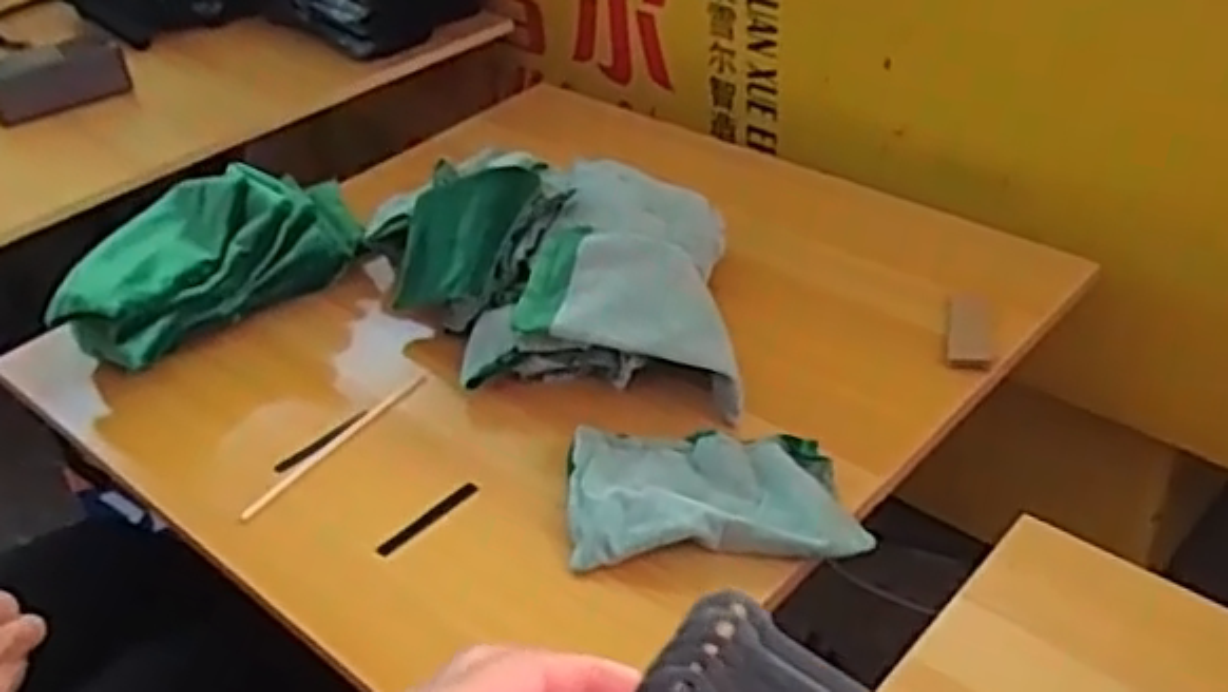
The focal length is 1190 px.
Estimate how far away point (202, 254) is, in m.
0.869
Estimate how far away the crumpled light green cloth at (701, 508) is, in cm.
70.3
